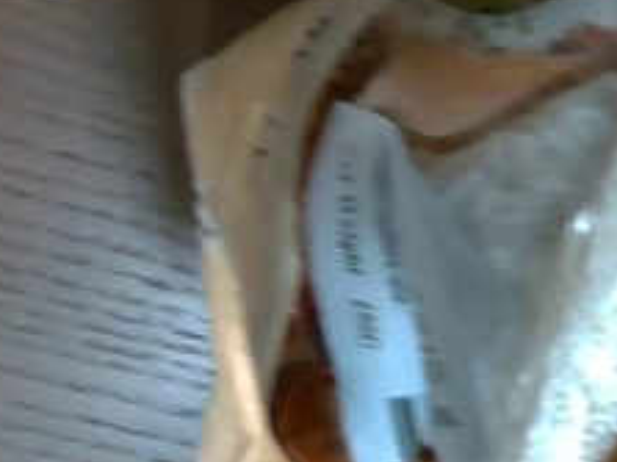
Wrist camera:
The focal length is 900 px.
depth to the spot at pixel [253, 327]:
10 centimeters
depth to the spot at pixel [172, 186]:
14 centimeters
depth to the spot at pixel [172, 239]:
14 centimeters
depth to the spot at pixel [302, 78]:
9 centimeters
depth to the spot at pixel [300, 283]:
9 centimeters
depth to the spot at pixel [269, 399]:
10 centimeters
